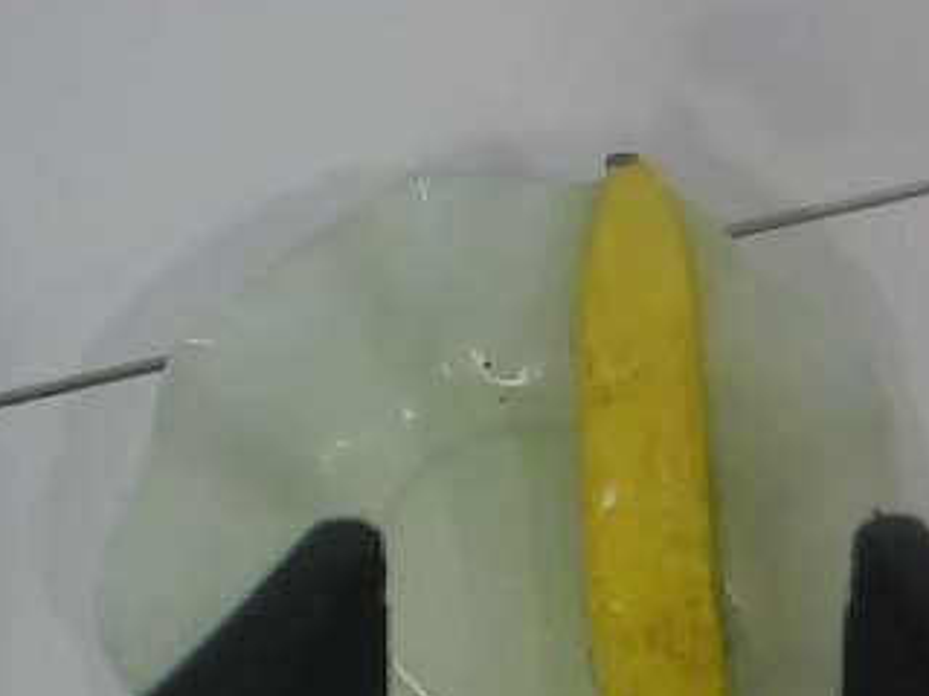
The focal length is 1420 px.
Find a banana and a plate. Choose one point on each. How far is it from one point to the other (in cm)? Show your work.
Banana: at (654, 613), depth ≈ 38.8 cm
Plate: at (381, 381), depth ≈ 43.3 cm
Difference across the image ≈ 10.0 cm
Depth difference = 43.3 − 38.8 = 4.5 cm
Straight-line distance = √(difference across the image² + depth difference²) = √(10.0² + 4.5²) = 11.0 cm
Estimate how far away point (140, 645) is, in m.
0.371
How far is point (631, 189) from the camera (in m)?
0.408
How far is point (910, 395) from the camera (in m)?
0.452
